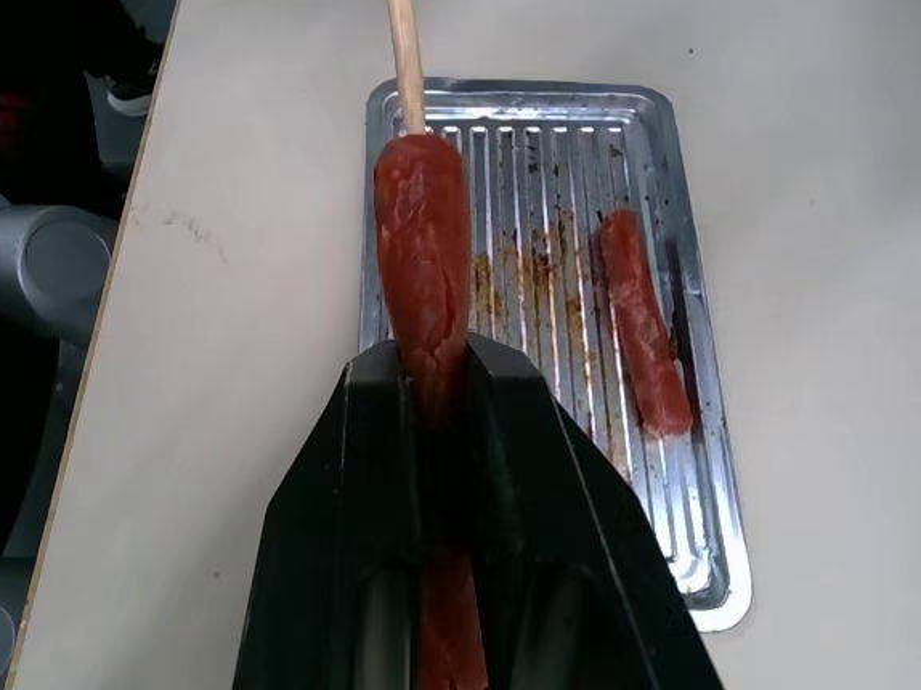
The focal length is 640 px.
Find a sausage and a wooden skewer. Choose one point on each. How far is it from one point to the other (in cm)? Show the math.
Sausage: at (663, 408), depth ≈ 24.5 cm
Wooden skewer: at (406, 40), depth ≈ 11.0 cm
Gap in the image plane ≈ 13.3 cm
Depth gap = 24.5 − 11.0 = 13.5 cm
Distance = √(gap in the image plane² + depth gap²) = √(13.3² + 13.5²) = 19.0 cm
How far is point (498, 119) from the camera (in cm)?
29.5
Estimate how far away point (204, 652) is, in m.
0.238
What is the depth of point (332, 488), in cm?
6.3
